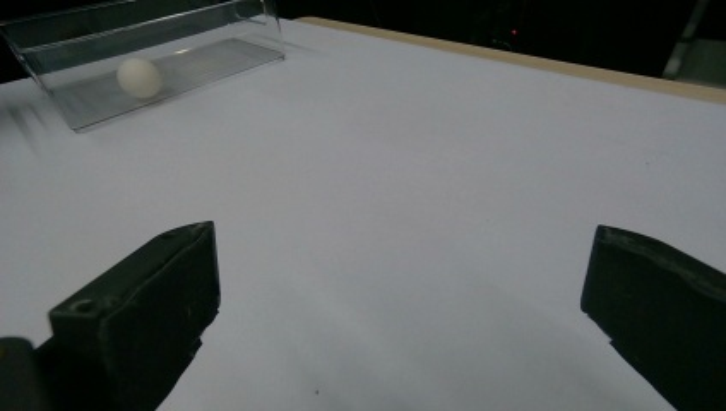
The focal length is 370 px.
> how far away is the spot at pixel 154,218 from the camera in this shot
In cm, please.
25.0 cm
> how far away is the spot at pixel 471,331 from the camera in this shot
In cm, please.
17.1 cm
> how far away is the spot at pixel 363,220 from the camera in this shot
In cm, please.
23.5 cm
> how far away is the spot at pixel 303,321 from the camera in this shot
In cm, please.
18.1 cm
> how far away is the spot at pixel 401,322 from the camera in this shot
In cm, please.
17.7 cm
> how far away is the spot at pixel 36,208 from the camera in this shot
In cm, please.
27.0 cm
